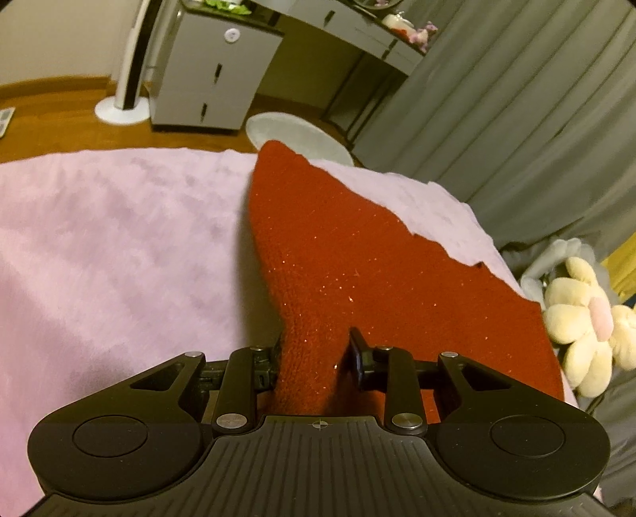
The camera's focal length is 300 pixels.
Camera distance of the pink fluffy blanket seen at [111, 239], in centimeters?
The depth is 17.8 centimeters.
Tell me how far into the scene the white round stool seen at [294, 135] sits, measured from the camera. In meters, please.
It's 1.486 meters away.
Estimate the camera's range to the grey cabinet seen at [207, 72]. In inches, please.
Looks like 35.1 inches.
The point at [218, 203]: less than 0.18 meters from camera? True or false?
false
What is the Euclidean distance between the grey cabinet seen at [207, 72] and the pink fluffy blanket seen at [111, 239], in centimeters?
Somewhere around 102.9 centimeters.
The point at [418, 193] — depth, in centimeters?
Looks like 49.4 centimeters.
